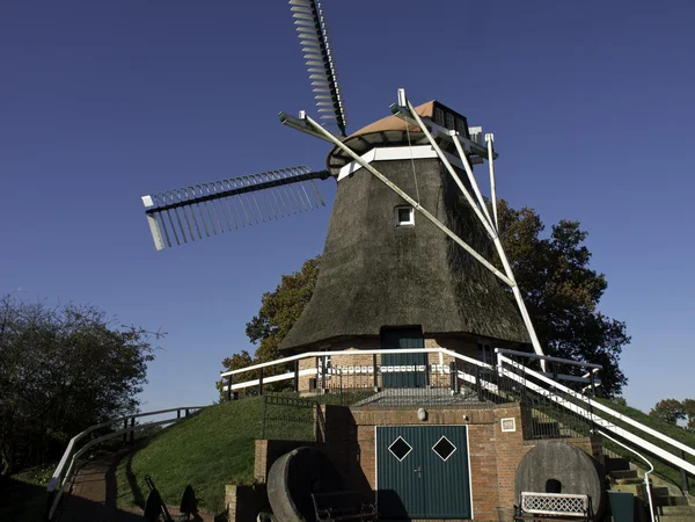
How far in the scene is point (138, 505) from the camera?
11391 millimetres

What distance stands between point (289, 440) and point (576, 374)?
20302 mm

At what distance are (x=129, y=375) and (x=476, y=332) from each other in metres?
11.6

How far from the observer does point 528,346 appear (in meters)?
18.9

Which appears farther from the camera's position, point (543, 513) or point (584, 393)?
point (584, 393)

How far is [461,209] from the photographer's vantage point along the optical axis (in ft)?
65.4

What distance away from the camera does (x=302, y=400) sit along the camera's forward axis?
12.8 metres

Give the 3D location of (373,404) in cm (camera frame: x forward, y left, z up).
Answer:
(1337, -59, -323)

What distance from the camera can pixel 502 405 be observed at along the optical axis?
1220cm

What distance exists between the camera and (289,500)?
33.4 feet

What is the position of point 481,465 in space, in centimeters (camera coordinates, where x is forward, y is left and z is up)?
(1227, -277, -423)

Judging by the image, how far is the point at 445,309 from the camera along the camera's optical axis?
16.4 meters

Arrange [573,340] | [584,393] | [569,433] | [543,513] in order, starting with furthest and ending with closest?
[573,340] → [584,393] → [569,433] → [543,513]

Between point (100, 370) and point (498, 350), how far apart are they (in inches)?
488

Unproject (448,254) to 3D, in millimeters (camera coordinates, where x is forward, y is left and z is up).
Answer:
(17938, -3070, 193)

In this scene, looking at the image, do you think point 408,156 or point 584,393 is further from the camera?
point 408,156

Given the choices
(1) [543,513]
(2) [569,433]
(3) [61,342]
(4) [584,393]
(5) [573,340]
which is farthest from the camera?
(5) [573,340]

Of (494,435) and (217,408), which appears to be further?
(217,408)

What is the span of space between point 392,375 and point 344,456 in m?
3.36

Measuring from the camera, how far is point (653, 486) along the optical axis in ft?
37.8

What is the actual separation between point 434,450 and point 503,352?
102 inches

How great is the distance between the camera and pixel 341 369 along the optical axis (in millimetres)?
14508

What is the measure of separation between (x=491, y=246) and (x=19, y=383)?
16293mm
